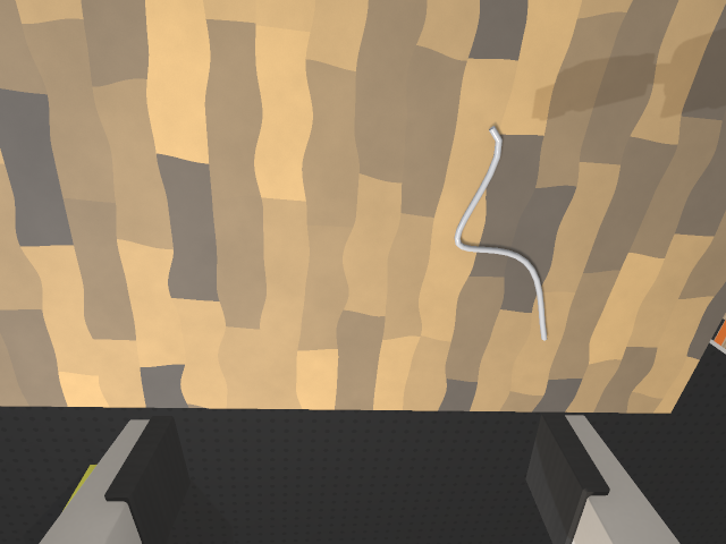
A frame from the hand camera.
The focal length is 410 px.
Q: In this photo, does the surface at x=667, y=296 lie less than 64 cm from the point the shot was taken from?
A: Yes
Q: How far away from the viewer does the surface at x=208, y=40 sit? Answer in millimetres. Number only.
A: 315
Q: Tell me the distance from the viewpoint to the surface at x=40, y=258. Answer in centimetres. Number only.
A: 37.9
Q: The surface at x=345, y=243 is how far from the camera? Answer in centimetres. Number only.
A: 39.7
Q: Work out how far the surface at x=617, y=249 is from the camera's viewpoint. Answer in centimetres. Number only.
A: 42.5
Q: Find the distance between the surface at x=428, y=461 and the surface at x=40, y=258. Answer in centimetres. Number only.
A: 172.7
